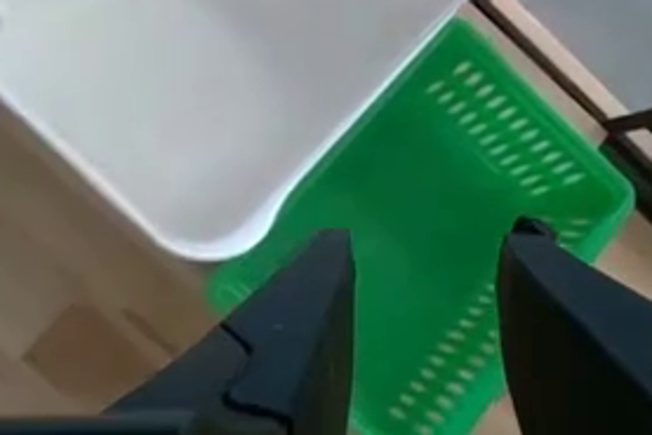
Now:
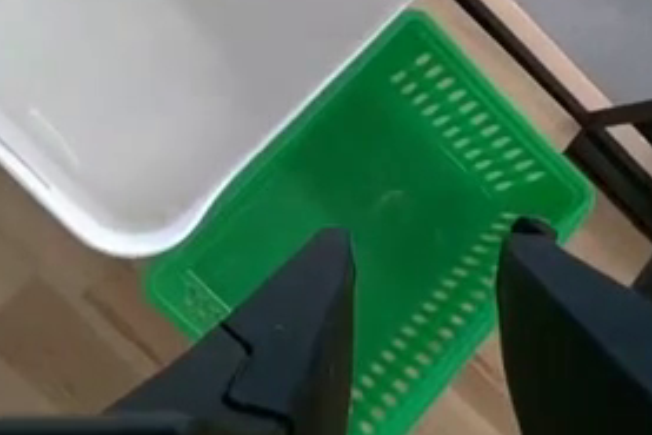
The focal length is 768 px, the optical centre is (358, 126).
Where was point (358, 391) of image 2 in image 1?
[405, 396]
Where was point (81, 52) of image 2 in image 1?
[129, 69]
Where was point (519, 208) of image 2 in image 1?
[558, 211]
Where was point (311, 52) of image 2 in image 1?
[354, 64]
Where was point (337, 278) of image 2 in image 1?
on the gripper
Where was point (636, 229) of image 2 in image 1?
out of view
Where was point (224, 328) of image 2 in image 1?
on the gripper
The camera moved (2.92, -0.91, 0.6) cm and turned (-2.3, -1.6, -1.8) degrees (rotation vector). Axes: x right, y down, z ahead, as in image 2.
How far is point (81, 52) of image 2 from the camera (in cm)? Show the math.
Match in image 1: (129, 69)
Lens distortion: small
With the camera's turn undone = (129, 69) rotated by (2.3, 1.6, 1.8) degrees = (154, 32)
Shift in x = 154 - 81 = 73 px
Pixels from centre = 154 - 358 = -204 px
Depth = (focal length * move right - pixels from centre * move ahead) / shift = (768 * 2.92 - (-204) * 0.6) / 73 = (2242.56 - (-122.4)) / 73 = 2364.96 / 73 = 32.4 cm
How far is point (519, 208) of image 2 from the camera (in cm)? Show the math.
Match in image 1: (558, 211)
Lens distortion: small
With the camera's turn undone = (558, 211) rotated by (2.3, 1.6, 1.8) degrees = (578, 187)
Shift in x = 578 - 519 = 59 px
Pixels from centre = 578 - 358 = 220 px
Depth = (focal length * move right - pixels from centre * move ahead) / shift = (768 * 2.92 - 220 * 0.6) / 59 = (2242.56 - 132) / 59 = 2110.56 / 59 = 35.8 cm
